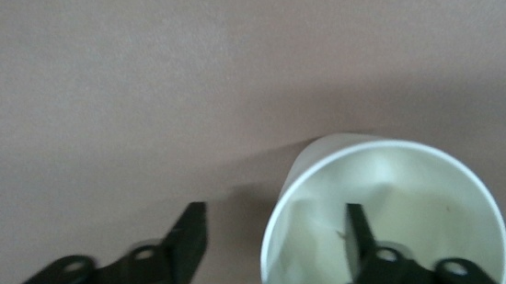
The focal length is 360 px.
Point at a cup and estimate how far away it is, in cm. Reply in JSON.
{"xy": [424, 201], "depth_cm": 16.5}
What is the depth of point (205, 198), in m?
0.189
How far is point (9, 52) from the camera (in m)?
0.182
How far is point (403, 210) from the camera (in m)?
0.180
